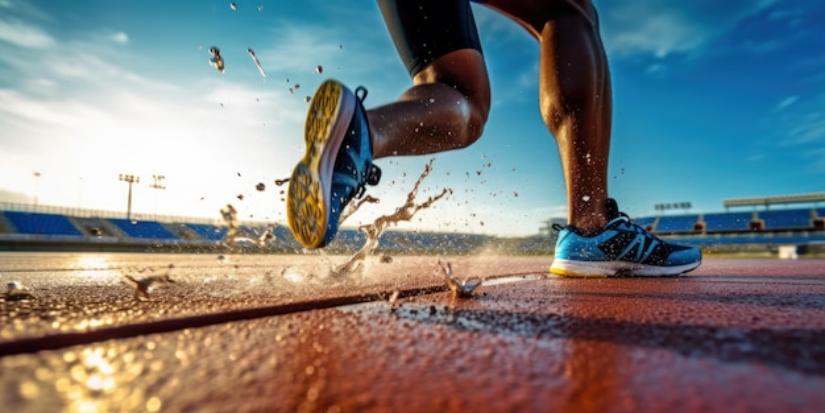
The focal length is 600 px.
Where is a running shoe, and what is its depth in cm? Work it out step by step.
Pixel: (330, 164)
Opposite edges: (310, 247), (348, 89)
Apparent span = sqrt((348 - 310)^2 + (247 - 89)^2) = 163 px
True span ≈ 27.0 cm
Distance from the camera = focal length * true span / apparent span = 600 * 27.0 / 163 = 99.4 cm
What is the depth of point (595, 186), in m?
1.319
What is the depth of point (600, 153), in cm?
134.1
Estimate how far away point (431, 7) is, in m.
1.333
